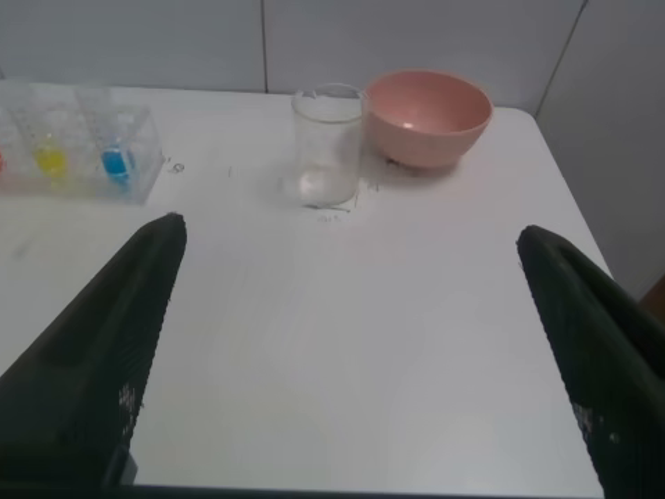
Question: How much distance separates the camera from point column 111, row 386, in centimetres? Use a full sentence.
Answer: From where the picture was taken, point column 111, row 386 is about 7.7 cm away.

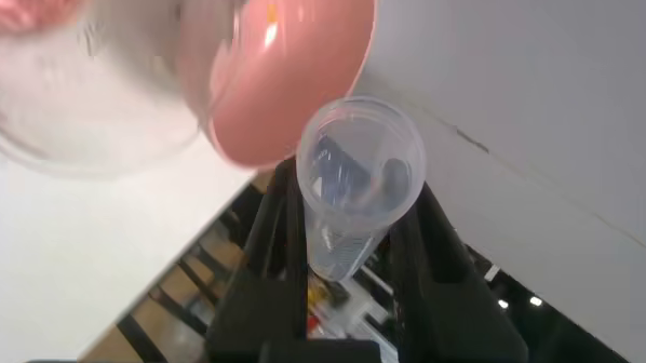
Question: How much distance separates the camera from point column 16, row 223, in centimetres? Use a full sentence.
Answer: From where the picture was taken, point column 16, row 223 is about 21.5 cm away.

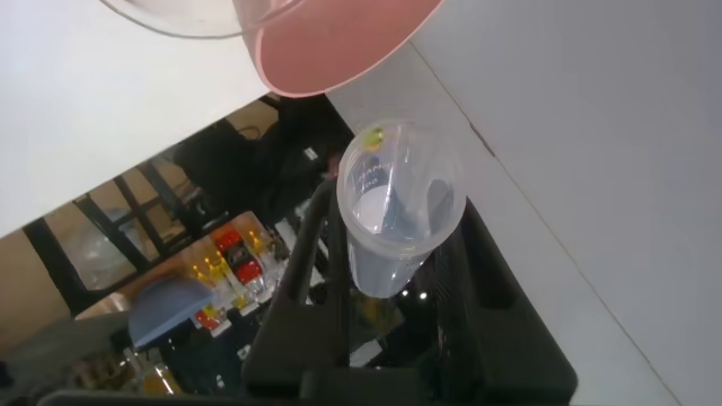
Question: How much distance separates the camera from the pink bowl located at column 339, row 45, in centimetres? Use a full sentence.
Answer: From where the picture was taken, the pink bowl located at column 339, row 45 is about 26.5 cm away.

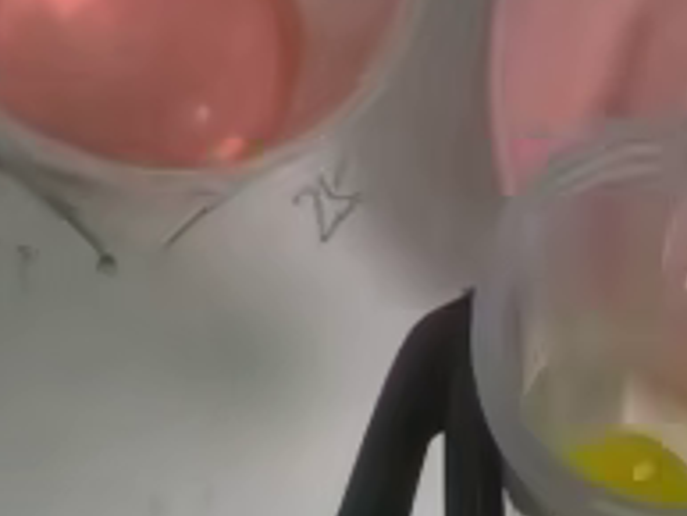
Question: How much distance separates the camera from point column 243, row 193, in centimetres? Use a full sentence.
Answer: From where the picture was taken, point column 243, row 193 is about 28.3 cm away.

